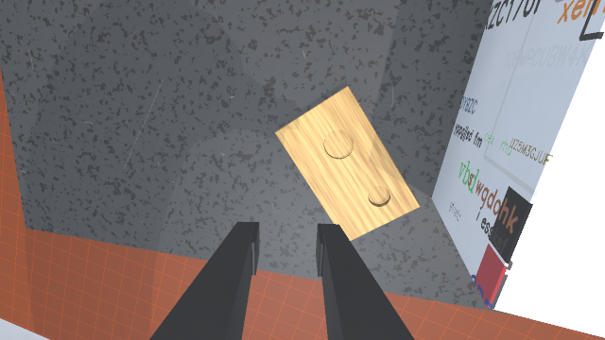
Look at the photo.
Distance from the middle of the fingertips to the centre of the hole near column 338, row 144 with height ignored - 2 cm
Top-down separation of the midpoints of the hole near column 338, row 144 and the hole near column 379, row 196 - 4 cm
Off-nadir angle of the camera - 19 deg
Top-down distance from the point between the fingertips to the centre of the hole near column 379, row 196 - 4 cm
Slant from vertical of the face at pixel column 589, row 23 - 0 deg
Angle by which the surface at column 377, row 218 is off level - 0 deg
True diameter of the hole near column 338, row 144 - 2 cm
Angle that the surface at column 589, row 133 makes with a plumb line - 90 deg
